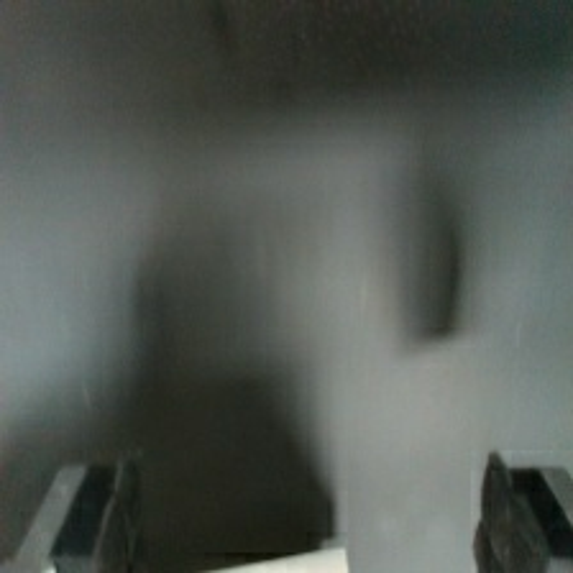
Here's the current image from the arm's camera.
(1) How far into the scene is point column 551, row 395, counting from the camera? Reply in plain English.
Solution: From the lens, point column 551, row 395 is about 113 millimetres away.
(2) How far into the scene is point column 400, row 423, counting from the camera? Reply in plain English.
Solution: From the lens, point column 400, row 423 is about 112 millimetres away.
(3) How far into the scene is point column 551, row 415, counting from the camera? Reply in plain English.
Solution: From the lens, point column 551, row 415 is about 115 millimetres away.
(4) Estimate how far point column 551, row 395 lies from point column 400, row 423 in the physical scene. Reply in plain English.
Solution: Point column 400, row 423 and point column 551, row 395 are 42 millimetres apart.
